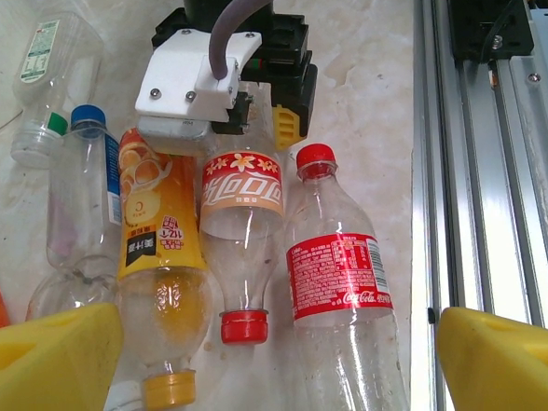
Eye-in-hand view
In this gripper-camera view, which is closer to the fingertips: the metal rail at (469, 150) or the orange juice bottle at (157, 234)?
The orange juice bottle
As the image shows it, is the flower-label bottle at (243, 201) left or right of the red-label cola bottle at (338, 276)?
Left
Tell me if the red-label cola bottle at (338, 276) is up or down from the metal rail at (469, 150) in this photo.
Down
which way does the red-label cola bottle at (338, 276) move in the image to get to the flower-label bottle at (243, 201), up or down?
Up
With a forward move of 20 centimeters, do the fingertips end up short of where they'd be level with the red-label cola bottle at (338, 276)? Write 1 for yes and 0 for no.
0
